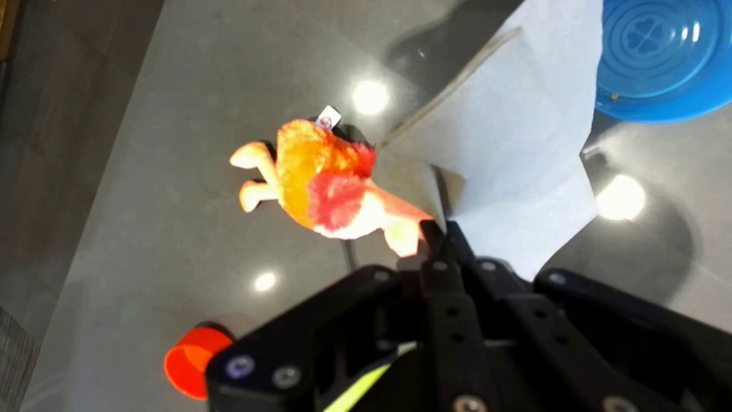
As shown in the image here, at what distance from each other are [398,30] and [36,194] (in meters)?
2.35

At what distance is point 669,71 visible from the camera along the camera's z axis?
28.8 centimetres

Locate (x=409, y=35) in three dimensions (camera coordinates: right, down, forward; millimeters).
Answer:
(36, -144, 354)

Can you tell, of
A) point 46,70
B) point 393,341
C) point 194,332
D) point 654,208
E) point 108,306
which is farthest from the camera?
point 46,70

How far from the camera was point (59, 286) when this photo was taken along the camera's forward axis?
2071mm

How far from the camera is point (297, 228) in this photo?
42.4cm

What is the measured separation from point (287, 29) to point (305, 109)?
7.5 centimetres

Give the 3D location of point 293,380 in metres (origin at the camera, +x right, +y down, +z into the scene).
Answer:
(-0.015, 0.036, 0.087)

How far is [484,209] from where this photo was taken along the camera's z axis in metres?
0.17

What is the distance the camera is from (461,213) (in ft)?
0.54

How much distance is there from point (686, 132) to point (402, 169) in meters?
0.26

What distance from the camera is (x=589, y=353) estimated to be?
8.3 cm

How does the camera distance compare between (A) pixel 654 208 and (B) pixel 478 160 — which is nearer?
(B) pixel 478 160

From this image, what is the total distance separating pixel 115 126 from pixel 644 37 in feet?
6.36

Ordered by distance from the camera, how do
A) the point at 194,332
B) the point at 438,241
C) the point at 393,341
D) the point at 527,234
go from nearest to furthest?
the point at 393,341 → the point at 438,241 → the point at 527,234 → the point at 194,332

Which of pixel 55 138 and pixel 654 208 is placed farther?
pixel 55 138

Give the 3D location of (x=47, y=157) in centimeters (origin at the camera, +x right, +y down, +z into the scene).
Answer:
(-149.8, -22.6, 196.8)

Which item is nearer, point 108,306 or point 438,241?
point 438,241

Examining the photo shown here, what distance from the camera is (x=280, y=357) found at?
0.289 feet

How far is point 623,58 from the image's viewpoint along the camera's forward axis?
0.30 m

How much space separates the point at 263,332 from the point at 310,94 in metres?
0.33

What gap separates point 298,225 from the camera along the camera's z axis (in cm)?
42.3

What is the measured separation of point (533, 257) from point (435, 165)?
0.07 metres
